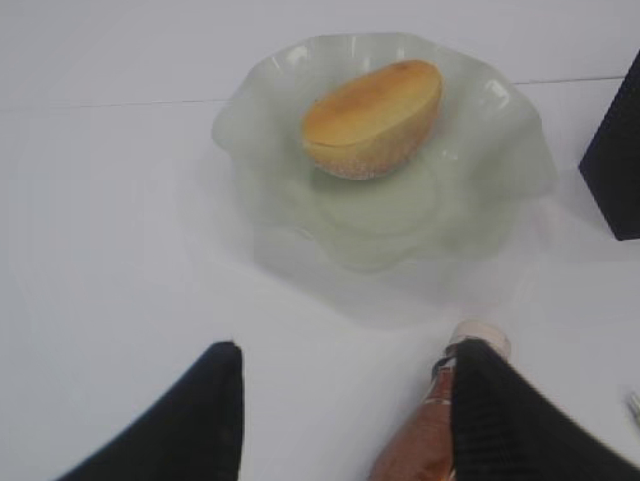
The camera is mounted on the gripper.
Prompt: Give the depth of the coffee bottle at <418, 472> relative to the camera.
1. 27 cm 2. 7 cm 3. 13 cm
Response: 1.

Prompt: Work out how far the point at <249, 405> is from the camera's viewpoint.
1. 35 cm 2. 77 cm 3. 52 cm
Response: 1.

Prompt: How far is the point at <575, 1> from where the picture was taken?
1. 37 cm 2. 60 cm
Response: 2.

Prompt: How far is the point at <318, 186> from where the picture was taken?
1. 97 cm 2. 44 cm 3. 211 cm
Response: 2.

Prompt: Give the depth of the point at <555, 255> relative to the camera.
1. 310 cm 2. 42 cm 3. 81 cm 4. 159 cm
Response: 2.

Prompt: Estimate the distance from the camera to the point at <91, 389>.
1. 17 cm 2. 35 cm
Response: 2.

